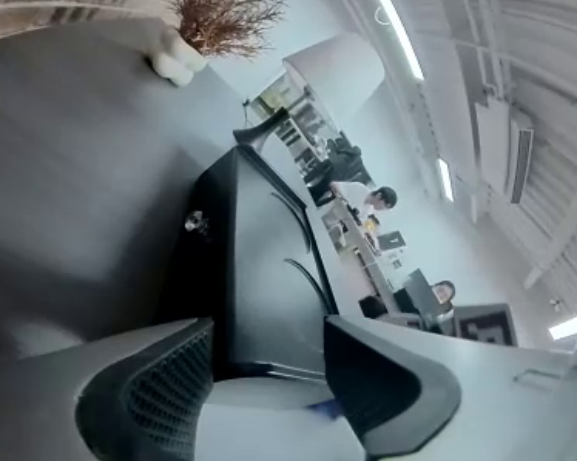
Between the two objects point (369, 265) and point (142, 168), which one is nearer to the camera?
point (142, 168)

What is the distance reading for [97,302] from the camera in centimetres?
12.0

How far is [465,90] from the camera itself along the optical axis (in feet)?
6.666

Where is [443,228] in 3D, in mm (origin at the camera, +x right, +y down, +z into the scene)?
(2871, 37, 3987)

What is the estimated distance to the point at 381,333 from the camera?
0.307 ft

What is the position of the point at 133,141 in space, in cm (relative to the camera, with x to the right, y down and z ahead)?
(-17.3, -9.7, 21.4)

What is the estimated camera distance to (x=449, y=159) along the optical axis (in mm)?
3535

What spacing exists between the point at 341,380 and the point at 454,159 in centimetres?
445.1

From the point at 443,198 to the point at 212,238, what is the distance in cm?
509.6

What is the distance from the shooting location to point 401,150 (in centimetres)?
412.0

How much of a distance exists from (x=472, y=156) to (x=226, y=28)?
3.797m

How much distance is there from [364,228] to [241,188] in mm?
1656

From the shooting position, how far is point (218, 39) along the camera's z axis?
0.323 m

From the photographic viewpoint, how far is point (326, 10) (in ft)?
7.785

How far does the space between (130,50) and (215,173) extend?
12.92 inches

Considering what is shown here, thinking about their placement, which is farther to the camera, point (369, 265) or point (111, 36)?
point (369, 265)

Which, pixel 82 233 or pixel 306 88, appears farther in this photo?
pixel 306 88

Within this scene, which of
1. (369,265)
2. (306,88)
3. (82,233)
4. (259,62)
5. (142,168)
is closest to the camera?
(82,233)

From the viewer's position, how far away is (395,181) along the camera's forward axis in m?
4.644

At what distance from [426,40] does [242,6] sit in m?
3.058

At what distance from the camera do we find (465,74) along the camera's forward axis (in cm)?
187.0

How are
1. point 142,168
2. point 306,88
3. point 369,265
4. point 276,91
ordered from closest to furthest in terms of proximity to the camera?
point 142,168, point 306,88, point 369,265, point 276,91

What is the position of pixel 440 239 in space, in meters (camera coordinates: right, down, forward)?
(2.767, 0.228, 3.948)
